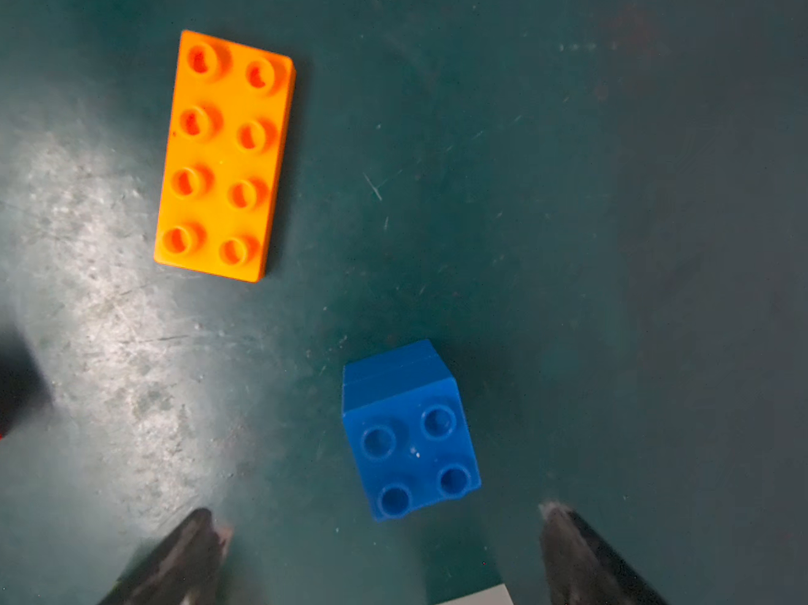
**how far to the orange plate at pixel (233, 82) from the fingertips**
12.4 centimetres, roughly.

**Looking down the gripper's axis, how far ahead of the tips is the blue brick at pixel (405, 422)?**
Approx. 2.5 centimetres.

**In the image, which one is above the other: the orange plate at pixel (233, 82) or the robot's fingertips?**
In the image, the orange plate at pixel (233, 82) is above the robot's fingertips.

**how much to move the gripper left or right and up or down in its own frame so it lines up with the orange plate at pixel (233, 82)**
To line the gripper up with the orange plate at pixel (233, 82) in its own frame, it should move 4.5 centimetres left and 8.7 centimetres up.

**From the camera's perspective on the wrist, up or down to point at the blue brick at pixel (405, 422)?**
Head up to aim at the blue brick at pixel (405, 422).

